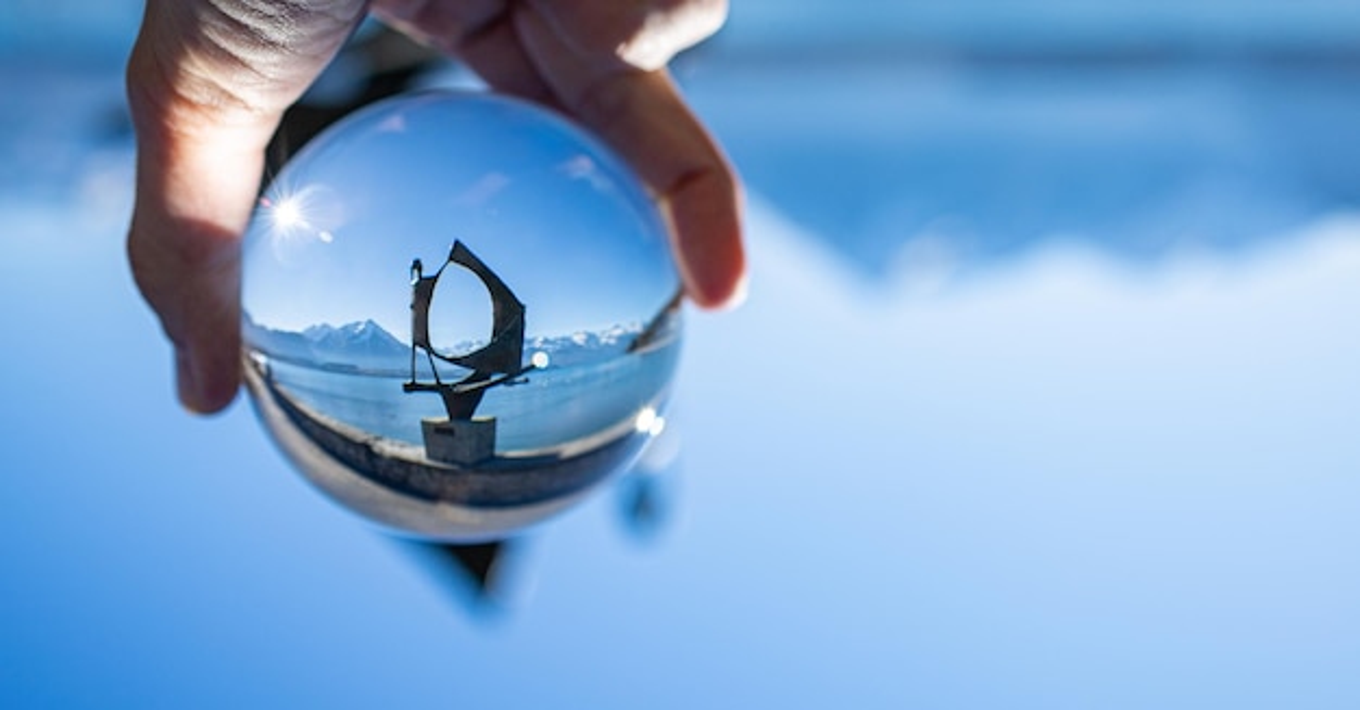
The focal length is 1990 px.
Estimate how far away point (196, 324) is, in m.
0.401
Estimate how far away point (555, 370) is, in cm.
35.1
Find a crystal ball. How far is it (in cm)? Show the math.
Location: (459, 315)
Edge pixels: (355, 116), (559, 506)
Size in pixels = sqrt((559 - 355)**2 + (506 - 116)**2) = 440 px
Actual size ~ 7.9 cm
Distance = focal length * actual size / size in pixels = 1990 * 7.9 / 440 = 35.7 cm
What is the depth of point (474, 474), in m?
0.362
